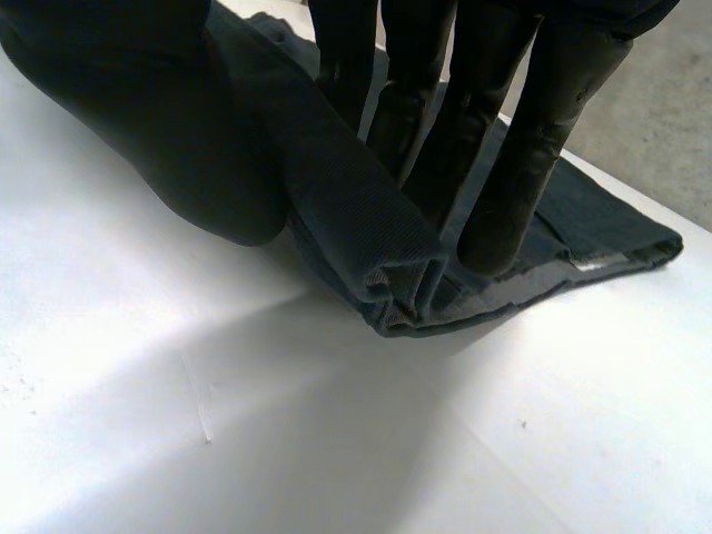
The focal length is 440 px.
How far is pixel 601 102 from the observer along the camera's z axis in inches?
22.55

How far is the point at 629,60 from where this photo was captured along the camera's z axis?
0.541 m
